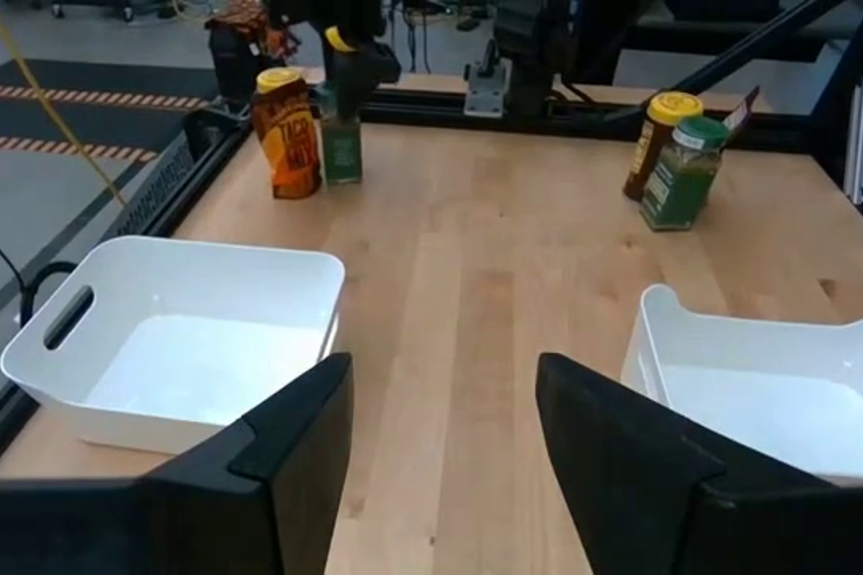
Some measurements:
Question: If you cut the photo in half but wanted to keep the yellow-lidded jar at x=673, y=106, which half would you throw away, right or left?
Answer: left

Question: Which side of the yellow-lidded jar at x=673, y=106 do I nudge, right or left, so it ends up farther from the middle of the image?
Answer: left

